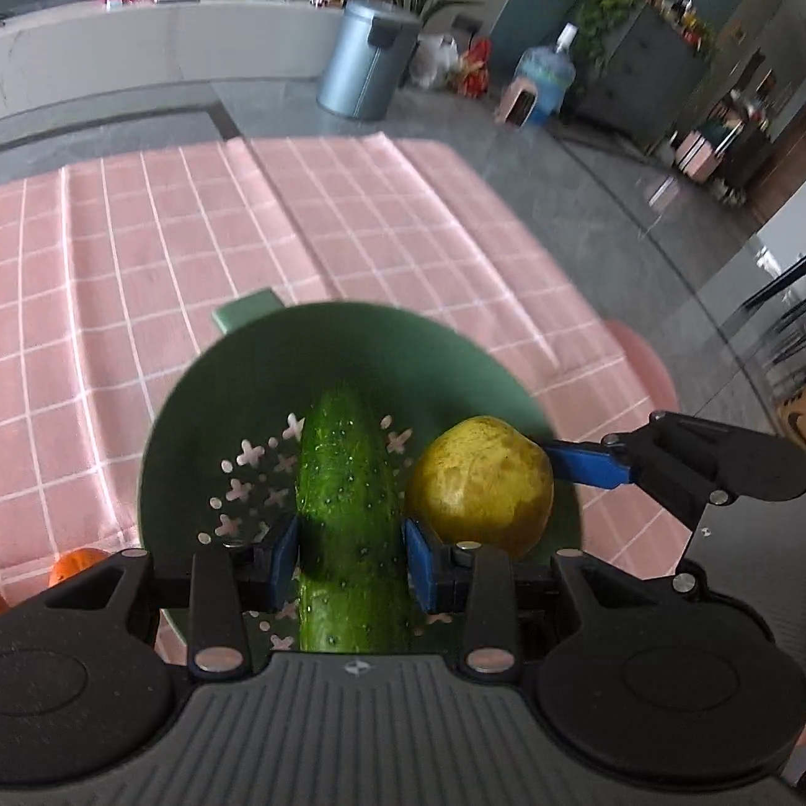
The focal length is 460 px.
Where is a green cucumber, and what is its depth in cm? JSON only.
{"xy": [353, 555], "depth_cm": 13.1}
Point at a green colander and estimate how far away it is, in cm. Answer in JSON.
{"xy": [218, 469], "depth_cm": 22.8}
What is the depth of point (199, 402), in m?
0.187
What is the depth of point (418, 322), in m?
0.225
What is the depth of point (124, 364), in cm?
25.2
